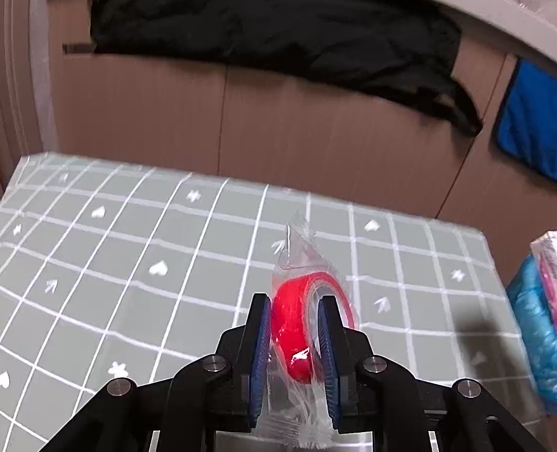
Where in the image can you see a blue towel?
(555,131)

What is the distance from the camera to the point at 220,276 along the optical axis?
0.853ft

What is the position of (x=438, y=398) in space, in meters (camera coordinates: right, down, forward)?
(0.040, 0.044, 0.063)

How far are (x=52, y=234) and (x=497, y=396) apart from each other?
447mm

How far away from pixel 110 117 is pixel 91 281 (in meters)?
0.515

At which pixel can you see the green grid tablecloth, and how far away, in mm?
[87, 264], 244 mm

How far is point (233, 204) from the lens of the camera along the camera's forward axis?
12.91 inches

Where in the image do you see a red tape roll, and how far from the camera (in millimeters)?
[291,326], 112 millimeters

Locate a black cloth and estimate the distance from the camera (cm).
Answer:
[270, 26], 40.7 cm

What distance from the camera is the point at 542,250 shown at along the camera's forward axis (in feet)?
0.471

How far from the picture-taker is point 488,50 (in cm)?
34.9

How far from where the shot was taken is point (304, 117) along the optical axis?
0.507m

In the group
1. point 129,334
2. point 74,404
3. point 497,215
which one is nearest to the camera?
point 74,404

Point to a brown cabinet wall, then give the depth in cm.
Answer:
(291, 131), 52.9 cm

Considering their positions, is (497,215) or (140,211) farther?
(497,215)

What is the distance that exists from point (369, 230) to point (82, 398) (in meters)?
0.307

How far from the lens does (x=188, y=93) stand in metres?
0.530

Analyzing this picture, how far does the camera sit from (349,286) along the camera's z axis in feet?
0.888

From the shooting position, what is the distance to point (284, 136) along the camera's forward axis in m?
0.537

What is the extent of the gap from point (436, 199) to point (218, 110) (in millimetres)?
434

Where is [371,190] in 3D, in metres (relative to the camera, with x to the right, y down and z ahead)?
(0.171, -0.065, 0.557)

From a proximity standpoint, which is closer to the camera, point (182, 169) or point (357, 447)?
point (357, 447)
